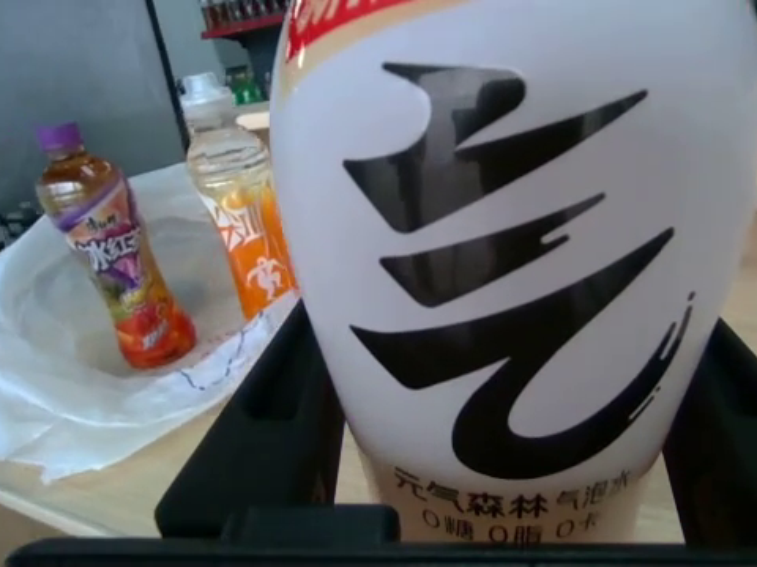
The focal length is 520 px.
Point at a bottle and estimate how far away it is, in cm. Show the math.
Position in the image: (85, 194)
Edges: (51, 128), (168, 362)
Span in the image = √((168 − 51)² + (362 − 128)²) = 262 px
Actual span ≈ 22.2 cm
Depth = focal length × actual span ÷ span in the image = 520 × 22.2 ÷ 262 = 44.1 cm
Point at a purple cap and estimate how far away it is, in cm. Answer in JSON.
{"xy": [57, 136], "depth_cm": 41.4}
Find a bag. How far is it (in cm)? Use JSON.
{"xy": [74, 410], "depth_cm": 40.2}
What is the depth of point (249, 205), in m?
0.446
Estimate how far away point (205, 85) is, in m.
0.412
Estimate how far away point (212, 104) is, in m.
0.421
